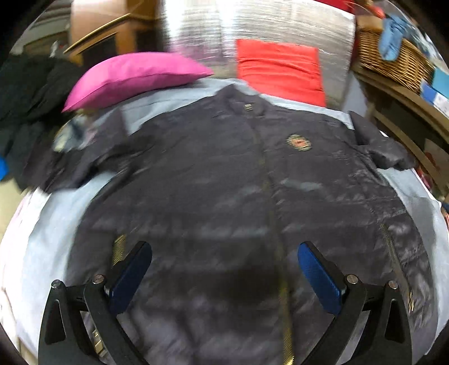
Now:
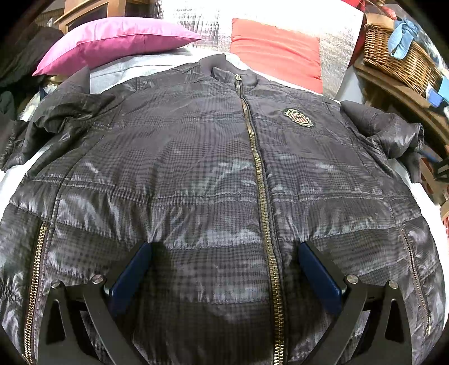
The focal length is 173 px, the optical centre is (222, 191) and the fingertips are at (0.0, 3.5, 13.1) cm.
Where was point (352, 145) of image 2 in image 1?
[346, 156]
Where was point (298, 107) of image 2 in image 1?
[301, 131]
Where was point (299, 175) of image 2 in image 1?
[295, 194]
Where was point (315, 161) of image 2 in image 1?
[308, 181]
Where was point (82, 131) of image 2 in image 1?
[133, 167]
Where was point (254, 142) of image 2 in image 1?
[263, 171]
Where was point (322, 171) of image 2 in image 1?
[312, 188]
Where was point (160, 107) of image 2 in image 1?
[191, 145]
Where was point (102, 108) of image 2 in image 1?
[144, 147]
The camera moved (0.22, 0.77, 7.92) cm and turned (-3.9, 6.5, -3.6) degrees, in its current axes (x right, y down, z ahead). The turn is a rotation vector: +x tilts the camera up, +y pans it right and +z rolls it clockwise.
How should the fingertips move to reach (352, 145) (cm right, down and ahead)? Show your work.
Match in image 1: (346, 156)
Lens distortion: too large to triangulate
Depth ≈ 20.8 cm
Right of the camera ≈ 20.5 cm
Down from the camera ≈ -7.3 cm
From the fingertips = (right, down, depth) - fingertips = (20.5, -7.3, 20.8) - (0.0, 3.5, 13.1) = (20.5, -10.8, 7.7) cm
Between the fingers? no
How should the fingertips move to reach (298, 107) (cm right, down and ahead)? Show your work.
Match in image 1: (301, 131)
Lens distortion: too large to triangulate
Depth ≈ 25.5 cm
Right of the camera ≈ 13.3 cm
Down from the camera ≈ -14.6 cm
From the fingertips = (right, down, depth) - fingertips = (13.3, -14.6, 25.5) - (0.0, 3.5, 13.1) = (13.3, -18.1, 12.4) cm
Between the fingers? no
